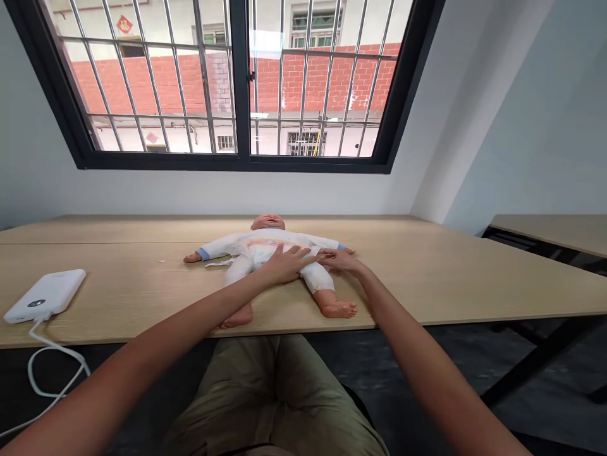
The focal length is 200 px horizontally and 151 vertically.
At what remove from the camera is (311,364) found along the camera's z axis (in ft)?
1.408

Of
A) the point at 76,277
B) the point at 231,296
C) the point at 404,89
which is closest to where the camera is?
the point at 231,296

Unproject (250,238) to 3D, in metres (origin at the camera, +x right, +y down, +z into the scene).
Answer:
(-0.142, 0.036, 0.521)

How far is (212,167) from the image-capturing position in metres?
0.856

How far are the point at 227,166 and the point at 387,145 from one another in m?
0.765

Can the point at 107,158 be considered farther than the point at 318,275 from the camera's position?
Yes

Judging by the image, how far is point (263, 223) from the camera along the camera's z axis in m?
0.619

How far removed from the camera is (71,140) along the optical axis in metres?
0.677

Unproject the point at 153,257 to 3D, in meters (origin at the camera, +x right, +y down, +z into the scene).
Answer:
(-0.426, 0.110, 0.513)

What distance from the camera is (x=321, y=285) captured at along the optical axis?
39.8cm

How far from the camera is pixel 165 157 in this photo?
2.555 feet

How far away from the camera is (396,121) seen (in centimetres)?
95.9

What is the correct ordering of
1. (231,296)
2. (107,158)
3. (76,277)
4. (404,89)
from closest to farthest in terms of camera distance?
(231,296)
(76,277)
(107,158)
(404,89)

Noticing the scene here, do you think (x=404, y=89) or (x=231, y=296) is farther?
(x=404, y=89)

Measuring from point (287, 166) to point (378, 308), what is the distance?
0.857 meters

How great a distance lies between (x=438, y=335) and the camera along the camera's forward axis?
1.159m

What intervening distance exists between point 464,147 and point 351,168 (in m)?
0.438

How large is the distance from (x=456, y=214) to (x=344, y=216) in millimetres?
511

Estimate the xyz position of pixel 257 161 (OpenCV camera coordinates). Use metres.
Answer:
(-0.218, -0.416, 0.917)

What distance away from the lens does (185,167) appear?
0.831m

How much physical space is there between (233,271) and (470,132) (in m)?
1.125

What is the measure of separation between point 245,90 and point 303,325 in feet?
3.371

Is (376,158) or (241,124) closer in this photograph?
(241,124)
